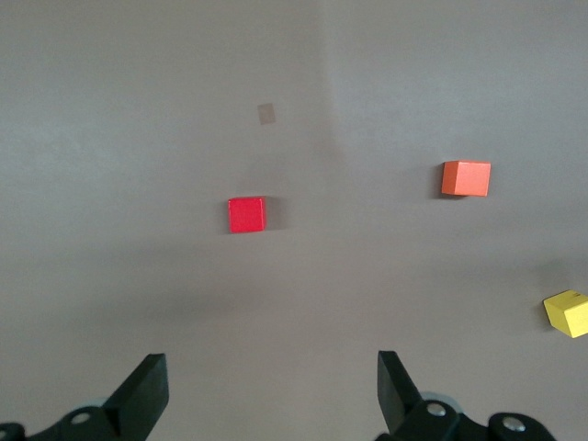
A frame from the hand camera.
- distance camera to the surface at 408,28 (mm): 523
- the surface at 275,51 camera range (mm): 525
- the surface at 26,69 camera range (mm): 523
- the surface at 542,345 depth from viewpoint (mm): 597
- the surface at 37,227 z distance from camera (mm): 557
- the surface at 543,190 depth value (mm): 560
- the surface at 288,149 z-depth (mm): 546
